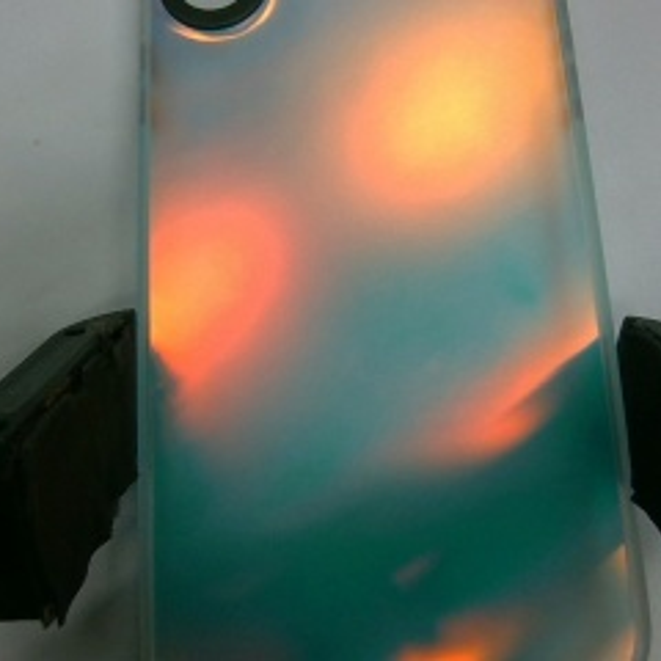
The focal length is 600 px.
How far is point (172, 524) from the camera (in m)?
0.085
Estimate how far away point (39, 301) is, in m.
0.101
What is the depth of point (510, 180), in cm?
9.3
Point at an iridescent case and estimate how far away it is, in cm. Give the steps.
Pixel: (386, 510)
Endpoints: (150, 330), (610, 330)
Apparent size = 610 - 150 = 460 px
Actual size ≈ 6.8 cm
Distance from the camera = focal length × actual size / apparent size = 600 × 6.8 / 460 = 8.9 cm
